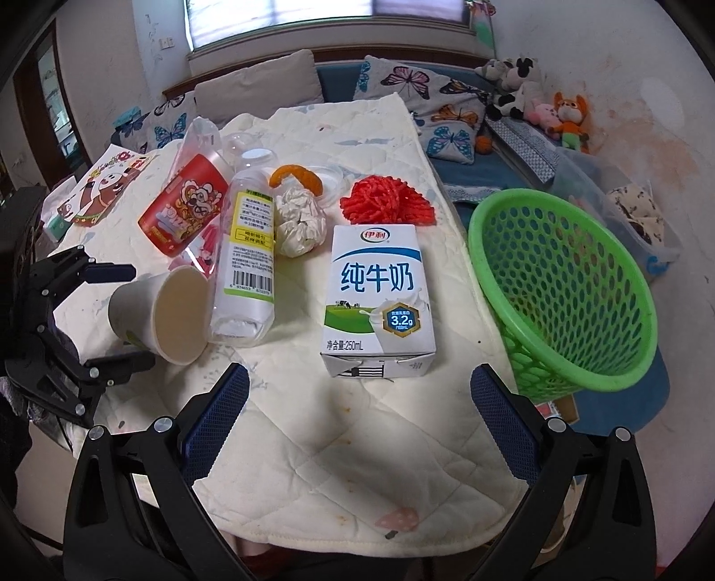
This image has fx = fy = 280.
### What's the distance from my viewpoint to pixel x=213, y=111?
Maybe 95.2 cm.

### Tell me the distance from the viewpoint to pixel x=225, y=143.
That's 31.8 cm.

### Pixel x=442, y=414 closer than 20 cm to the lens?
Yes.

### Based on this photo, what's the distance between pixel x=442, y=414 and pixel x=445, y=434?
~1.4 cm

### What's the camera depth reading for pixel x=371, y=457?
It's roughly 14.5 cm from the lens.

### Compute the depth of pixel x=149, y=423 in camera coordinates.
Looks like 14.9 cm.

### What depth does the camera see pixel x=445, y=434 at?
It's 15.2 cm away.

